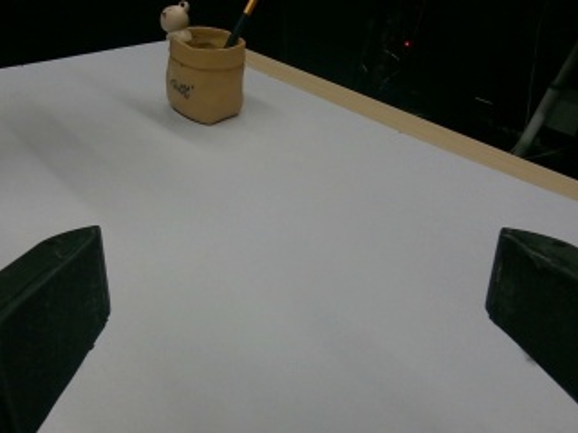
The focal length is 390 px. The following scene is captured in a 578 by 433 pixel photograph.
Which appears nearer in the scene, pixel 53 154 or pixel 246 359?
pixel 246 359

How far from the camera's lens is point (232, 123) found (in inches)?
16.09

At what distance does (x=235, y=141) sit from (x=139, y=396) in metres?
0.253

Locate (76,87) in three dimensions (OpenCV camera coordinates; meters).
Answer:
(-0.247, -0.151, 0.439)

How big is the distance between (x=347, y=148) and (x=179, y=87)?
7.01 inches

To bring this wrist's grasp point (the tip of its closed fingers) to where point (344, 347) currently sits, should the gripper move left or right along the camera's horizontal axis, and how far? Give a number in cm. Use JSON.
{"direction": "right", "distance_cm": 2.9}

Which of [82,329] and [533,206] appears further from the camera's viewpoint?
[533,206]

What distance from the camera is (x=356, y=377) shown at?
204 millimetres

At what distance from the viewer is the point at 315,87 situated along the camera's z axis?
55.9 cm

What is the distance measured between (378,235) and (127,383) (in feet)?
0.630

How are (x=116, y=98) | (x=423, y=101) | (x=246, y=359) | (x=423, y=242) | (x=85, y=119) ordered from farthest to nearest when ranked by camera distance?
(x=423, y=101) > (x=116, y=98) > (x=85, y=119) > (x=423, y=242) > (x=246, y=359)

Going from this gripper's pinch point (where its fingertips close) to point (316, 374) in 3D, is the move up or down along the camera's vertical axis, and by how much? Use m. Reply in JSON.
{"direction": "down", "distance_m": 0.075}

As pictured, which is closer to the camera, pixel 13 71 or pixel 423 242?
pixel 423 242

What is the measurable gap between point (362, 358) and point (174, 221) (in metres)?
0.158

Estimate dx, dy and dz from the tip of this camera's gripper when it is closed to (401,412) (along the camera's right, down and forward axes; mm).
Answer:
(53, 88, 80)

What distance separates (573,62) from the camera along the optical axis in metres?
1.315

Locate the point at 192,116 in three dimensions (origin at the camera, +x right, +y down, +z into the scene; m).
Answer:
(-0.099, -0.103, 0.396)

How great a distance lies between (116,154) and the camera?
0.339 meters

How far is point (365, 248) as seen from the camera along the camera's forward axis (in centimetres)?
28.1

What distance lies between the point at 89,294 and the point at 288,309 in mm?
164

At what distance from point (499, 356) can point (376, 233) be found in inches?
4.31

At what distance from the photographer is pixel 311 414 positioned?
0.186 meters

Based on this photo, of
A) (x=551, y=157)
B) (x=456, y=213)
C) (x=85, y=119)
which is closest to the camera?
(x=456, y=213)

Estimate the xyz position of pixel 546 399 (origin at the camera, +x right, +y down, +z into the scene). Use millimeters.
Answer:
(130, 93, 207)

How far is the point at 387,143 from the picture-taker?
16.05 inches

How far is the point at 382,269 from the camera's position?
0.873 feet

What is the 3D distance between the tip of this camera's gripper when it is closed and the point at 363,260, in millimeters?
168
